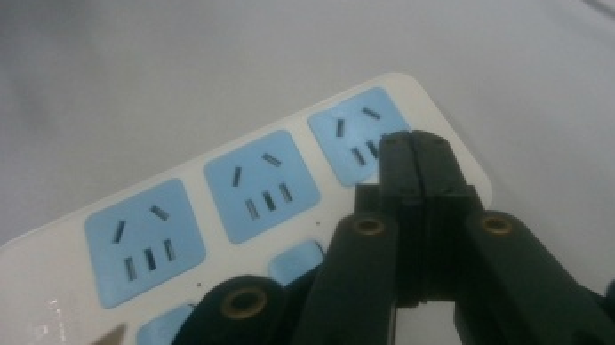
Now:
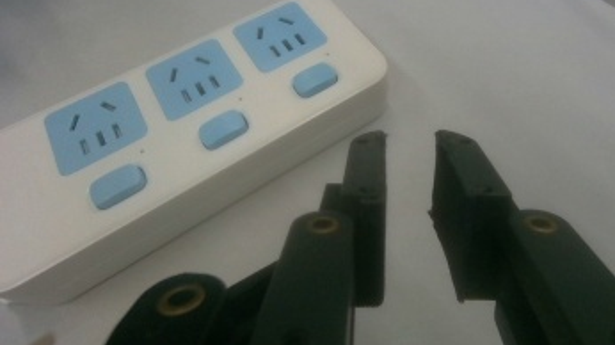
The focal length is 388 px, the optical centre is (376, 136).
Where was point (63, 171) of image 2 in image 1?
[104, 302]
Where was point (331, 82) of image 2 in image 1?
hidden
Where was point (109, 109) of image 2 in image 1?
[160, 216]
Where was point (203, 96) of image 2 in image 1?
[273, 213]
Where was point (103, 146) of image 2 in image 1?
[153, 271]
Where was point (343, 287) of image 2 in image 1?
on the gripper
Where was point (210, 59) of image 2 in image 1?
[281, 159]
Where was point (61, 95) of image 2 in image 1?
[98, 156]
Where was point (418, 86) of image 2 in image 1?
[510, 194]
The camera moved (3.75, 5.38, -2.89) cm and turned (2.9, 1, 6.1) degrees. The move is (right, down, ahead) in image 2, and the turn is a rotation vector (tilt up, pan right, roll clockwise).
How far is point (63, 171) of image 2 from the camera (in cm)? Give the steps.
Match in image 1: (104, 302)
Lens distortion: small
With the camera's turn undone = (104, 302) rotated by (-2.9, -1, -6.1) degrees = (108, 358)
Parallax in y = 358 - 171 = 187 px
Pixels from centre = 358 - 136 = 222 px
Depth = (focal length · move down - pixels from centre · move ahead) / parallax = (388 · 5.38 - 222 · (-2.89)) / 187 = (2087.44 - (-641.58)) / 187 = 2729.02 / 187 = 14.6 cm
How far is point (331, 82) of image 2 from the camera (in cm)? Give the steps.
Match in image 1: hidden, so can't triangulate
Estimated depth ≈ 16.4 cm
